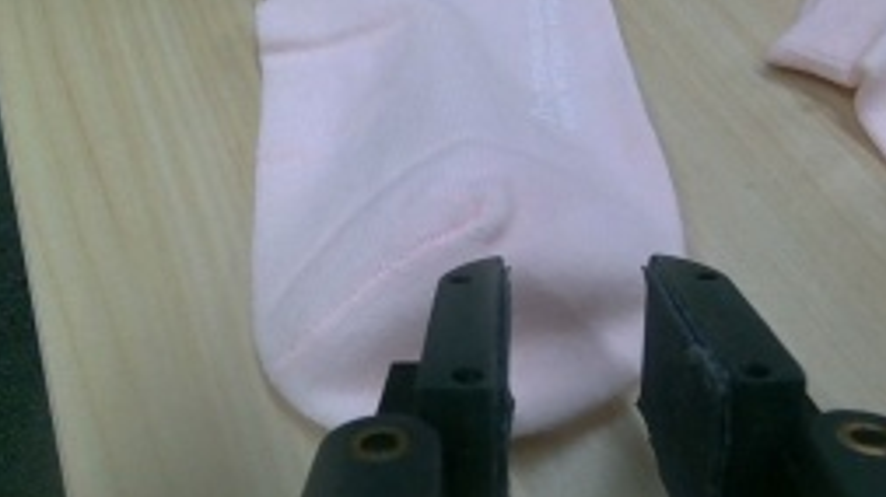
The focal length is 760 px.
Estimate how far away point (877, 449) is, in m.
0.07
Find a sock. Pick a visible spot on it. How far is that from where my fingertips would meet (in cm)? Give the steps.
Where the fingertips would meet: pixel (570, 320), depth ≈ 11.2 cm
Sock: pixel (457, 141), depth ≈ 13.0 cm
Forward = object depth − fingertip depth = 13.0 − 11.2 = 1.8 cm
Right of the fingertips ≈ -1.8 cm
Down from the fingertips ≈ -2.9 cm
Distance = √(forward² + right² + down²) = √(1.8² + (-1.8)² + (-2.9)²) = 3.9 cm
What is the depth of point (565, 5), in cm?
17.3
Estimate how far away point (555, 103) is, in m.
0.15
